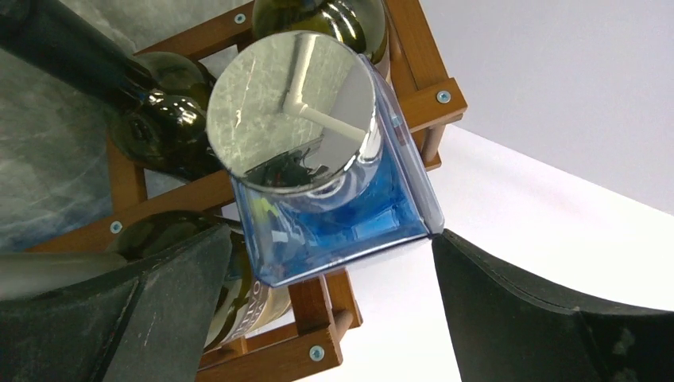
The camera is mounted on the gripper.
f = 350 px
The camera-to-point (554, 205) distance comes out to 549 mm.
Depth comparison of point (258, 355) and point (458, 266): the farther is point (258, 355).
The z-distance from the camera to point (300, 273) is 98 mm.
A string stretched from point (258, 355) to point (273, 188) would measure 142 mm.
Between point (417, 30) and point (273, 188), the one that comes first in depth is point (273, 188).
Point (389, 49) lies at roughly 218 mm from the camera.
